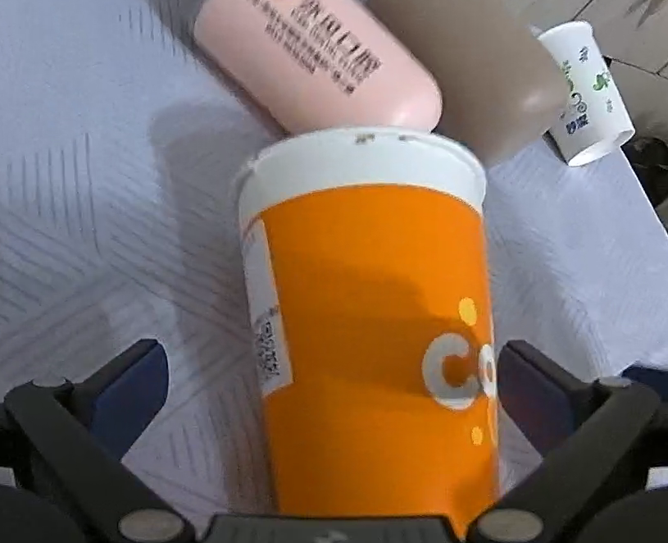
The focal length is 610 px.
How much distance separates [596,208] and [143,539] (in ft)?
1.292

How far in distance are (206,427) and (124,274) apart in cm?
5.9

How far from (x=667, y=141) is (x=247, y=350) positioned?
1.519 m

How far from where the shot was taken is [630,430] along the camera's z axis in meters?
0.081

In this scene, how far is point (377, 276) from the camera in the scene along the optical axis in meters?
0.166

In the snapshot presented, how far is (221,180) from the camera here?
0.795 ft

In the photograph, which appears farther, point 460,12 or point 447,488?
point 460,12

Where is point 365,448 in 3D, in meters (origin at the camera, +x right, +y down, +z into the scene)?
(0.008, 0.047, 0.158)

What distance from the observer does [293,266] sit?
17.1cm

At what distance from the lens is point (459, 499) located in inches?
6.27

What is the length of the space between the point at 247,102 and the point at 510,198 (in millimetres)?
161

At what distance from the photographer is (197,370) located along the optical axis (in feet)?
0.655

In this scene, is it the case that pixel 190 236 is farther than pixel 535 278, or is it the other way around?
pixel 535 278

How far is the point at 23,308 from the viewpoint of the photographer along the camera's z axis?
0.580 ft

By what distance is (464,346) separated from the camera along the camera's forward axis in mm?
168

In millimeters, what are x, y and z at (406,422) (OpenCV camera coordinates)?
(19, 40, 159)

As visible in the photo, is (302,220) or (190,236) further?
(190,236)

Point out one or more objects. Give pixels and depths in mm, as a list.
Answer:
- white green-printed cup [590, 93]: 364 mm
- pink cup [319, 52]: 231 mm
- taupe cup [470, 47]: 282 mm
